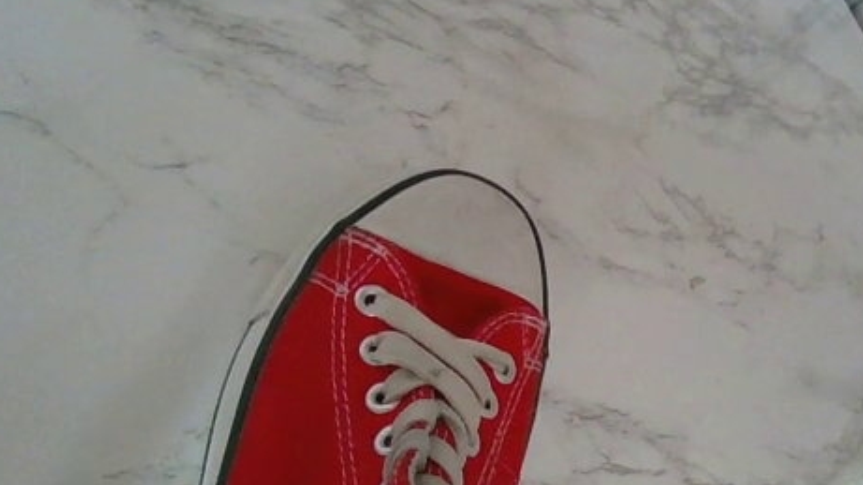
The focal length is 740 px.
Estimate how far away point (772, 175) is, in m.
0.475
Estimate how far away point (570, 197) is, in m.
0.344
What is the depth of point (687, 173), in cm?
41.3
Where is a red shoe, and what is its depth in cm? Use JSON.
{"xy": [379, 403], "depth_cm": 19.5}
